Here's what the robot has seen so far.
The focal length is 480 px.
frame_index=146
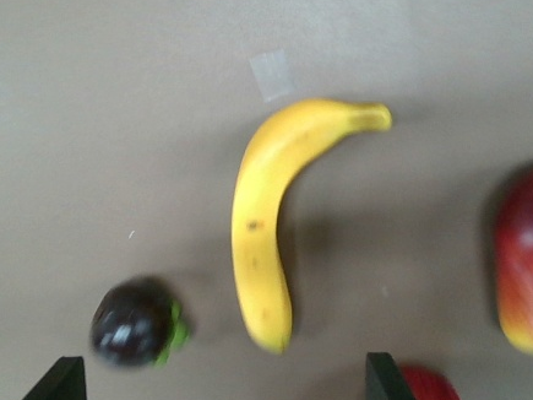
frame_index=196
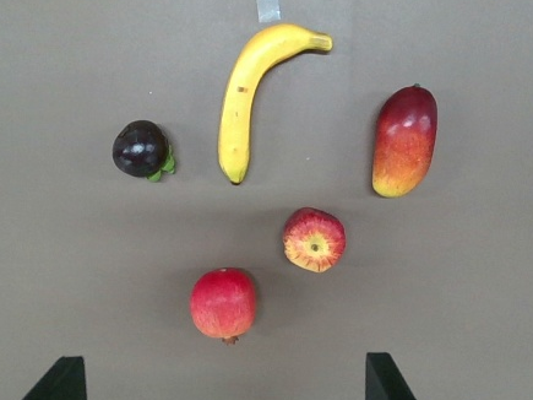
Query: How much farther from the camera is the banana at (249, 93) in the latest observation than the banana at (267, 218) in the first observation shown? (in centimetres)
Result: 19.9 cm
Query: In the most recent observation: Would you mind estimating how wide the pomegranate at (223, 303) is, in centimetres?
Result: ~7.3 cm
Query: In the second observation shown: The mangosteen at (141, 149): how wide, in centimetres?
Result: ~5.8 cm
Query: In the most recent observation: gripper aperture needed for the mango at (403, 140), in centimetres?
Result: ~6.1 cm
